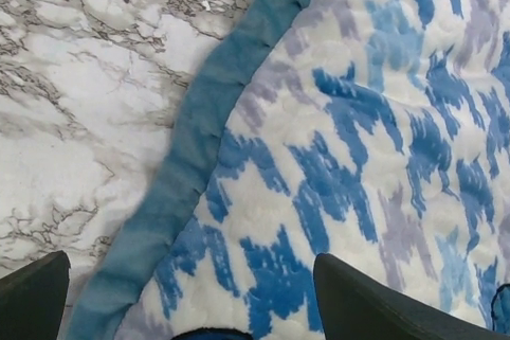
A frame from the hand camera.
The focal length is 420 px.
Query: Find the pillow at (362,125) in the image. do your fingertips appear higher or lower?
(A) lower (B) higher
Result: (A) lower
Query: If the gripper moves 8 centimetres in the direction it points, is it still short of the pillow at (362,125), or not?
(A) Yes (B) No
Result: (A) Yes
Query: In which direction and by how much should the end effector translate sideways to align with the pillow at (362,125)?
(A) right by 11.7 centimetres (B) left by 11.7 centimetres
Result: (A) right by 11.7 centimetres
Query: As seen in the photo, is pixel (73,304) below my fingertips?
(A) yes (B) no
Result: (A) yes
